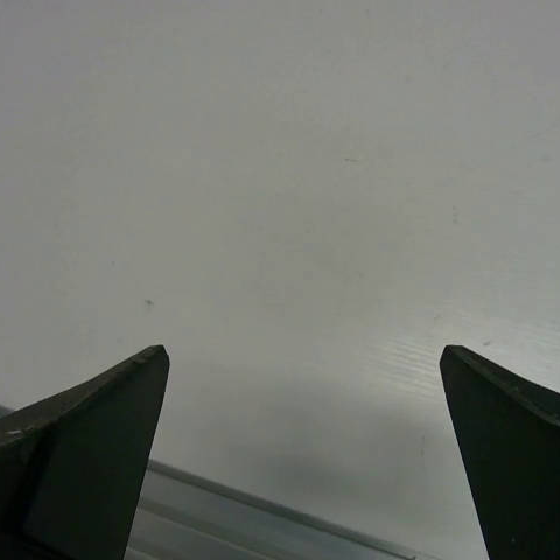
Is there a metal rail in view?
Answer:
Yes.
